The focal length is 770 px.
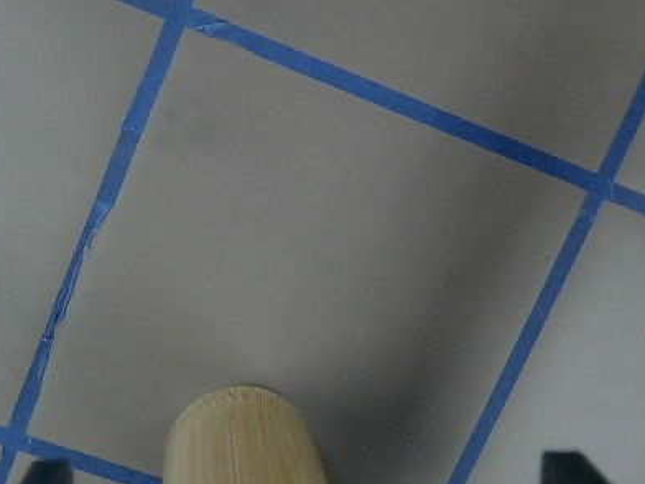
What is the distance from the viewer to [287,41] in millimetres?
372

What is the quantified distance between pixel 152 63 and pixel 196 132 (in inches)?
1.58

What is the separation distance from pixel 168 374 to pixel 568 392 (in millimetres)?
220

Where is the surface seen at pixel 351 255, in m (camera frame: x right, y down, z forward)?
(0.015, 0.007, 0.404)

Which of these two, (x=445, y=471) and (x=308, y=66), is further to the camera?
(x=445, y=471)

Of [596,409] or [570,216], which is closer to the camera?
[570,216]

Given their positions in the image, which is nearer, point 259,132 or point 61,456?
point 259,132

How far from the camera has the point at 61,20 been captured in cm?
35.2

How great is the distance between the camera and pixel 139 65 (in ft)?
1.191

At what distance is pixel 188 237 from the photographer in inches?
15.27

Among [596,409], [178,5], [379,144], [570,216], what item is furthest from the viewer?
[596,409]

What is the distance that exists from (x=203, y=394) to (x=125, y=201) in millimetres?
112

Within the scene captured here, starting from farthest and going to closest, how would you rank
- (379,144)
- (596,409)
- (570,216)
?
(596,409) > (570,216) > (379,144)

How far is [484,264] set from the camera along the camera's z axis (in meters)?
0.417

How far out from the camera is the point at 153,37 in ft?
1.184

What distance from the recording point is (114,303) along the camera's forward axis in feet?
1.279

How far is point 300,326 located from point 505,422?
0.129 m

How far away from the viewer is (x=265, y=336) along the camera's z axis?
408 millimetres

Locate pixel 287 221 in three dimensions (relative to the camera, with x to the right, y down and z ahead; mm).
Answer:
(-18, -11, 394)

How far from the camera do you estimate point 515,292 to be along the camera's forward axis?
424mm

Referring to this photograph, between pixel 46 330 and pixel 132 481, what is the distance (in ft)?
0.318

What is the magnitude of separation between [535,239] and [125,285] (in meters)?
0.216

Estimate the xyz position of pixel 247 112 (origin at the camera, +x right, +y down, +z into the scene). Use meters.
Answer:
(-0.037, -0.064, 0.377)
